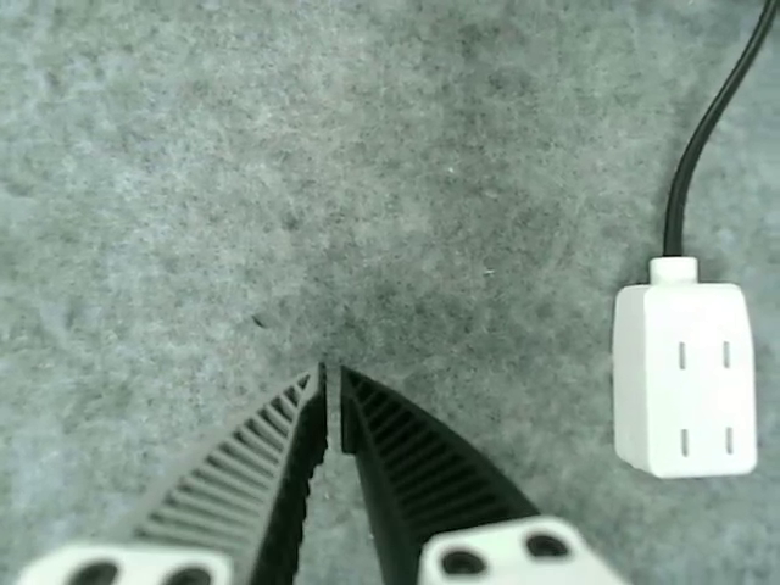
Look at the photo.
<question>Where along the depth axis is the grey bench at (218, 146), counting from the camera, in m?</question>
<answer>The grey bench at (218, 146) sits 0.144 meters from the camera.</answer>
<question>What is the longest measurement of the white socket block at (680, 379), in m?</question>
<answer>The physical length of the white socket block at (680, 379) comes to roughly 0.056 meters.</answer>
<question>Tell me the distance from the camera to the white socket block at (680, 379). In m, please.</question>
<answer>From the lens, the white socket block at (680, 379) is about 0.139 meters away.</answer>
